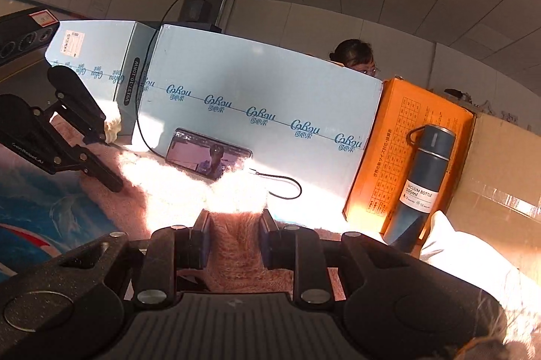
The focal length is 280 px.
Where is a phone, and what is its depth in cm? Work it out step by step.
Pixel: (203, 155)
Endpoints: (202, 175), (214, 139)
Apparent span = √((214 − 202)² + (175 − 139)²) = 38 px
Physical span ≈ 7.3 cm
Depth = focal length × physical span / apparent span = 280 × 7.3 / 38 = 53.8 cm
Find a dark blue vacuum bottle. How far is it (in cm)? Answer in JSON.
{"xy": [436, 142], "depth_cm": 36.3}
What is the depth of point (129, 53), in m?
0.573
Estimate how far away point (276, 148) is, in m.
0.514
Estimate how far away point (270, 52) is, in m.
0.496
